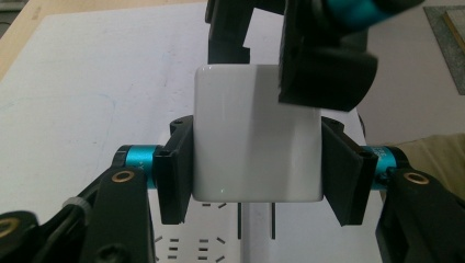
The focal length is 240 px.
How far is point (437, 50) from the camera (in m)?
1.097
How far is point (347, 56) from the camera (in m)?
0.073
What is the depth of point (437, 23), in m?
1.180
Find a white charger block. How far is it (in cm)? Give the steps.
Pixel: (257, 134)
Endpoints: (257, 65), (257, 201)
Span in the image = 201 − 65 = 136 px
Real span ≈ 5.2 cm
Distance = focal length × real span ÷ span in the image = 240 × 5.2 ÷ 136 = 9.2 cm
